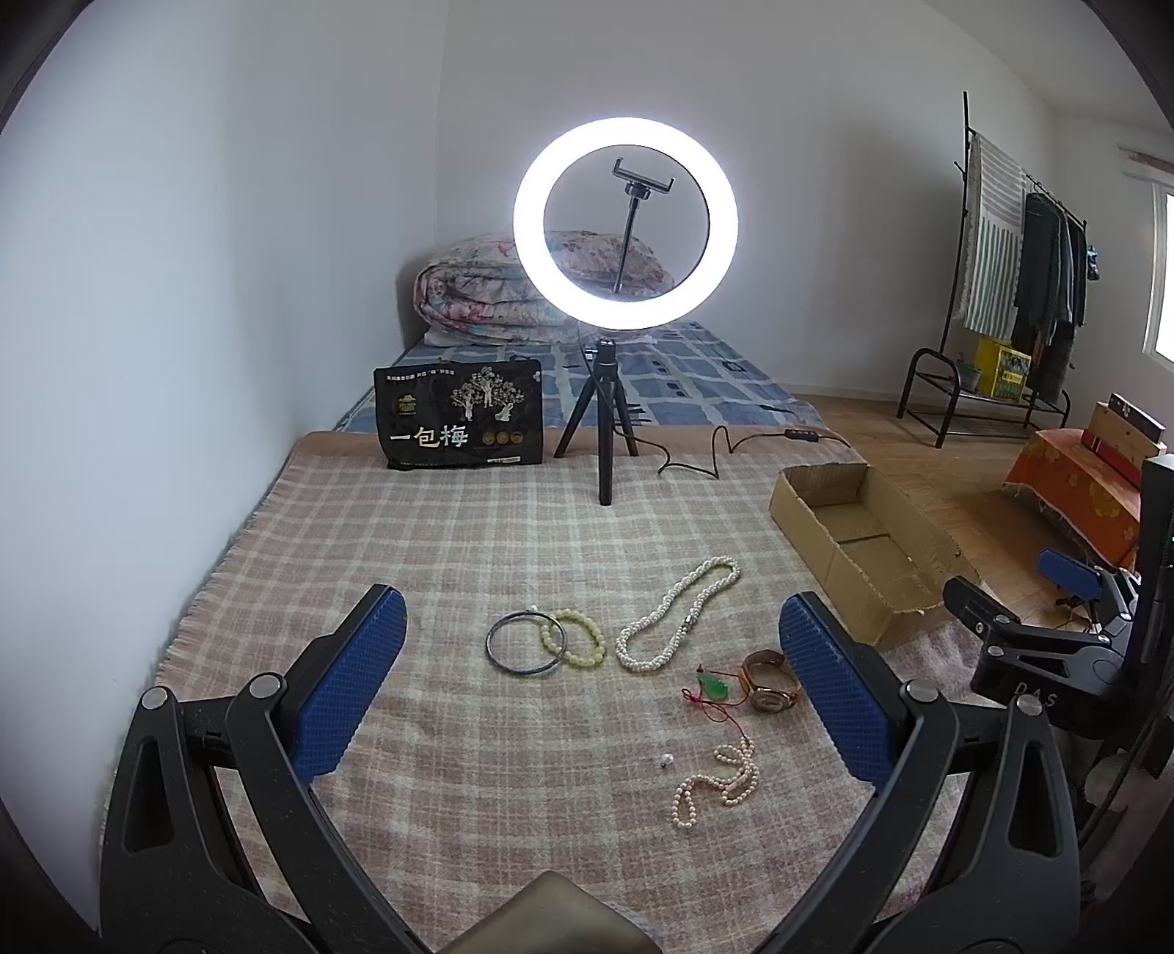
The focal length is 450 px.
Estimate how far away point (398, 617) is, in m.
0.104
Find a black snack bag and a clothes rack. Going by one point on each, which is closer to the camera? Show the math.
Black snack bag: at (438, 415), depth ≈ 59.8 cm
Clothes rack: at (947, 382), depth ≈ 162.4 cm
Depths: 59.8 < 162.4
Closer to the camera: black snack bag
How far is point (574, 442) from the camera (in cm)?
71.6
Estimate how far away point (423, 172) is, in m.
1.197
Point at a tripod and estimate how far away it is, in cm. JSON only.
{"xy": [601, 385], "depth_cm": 57.2}
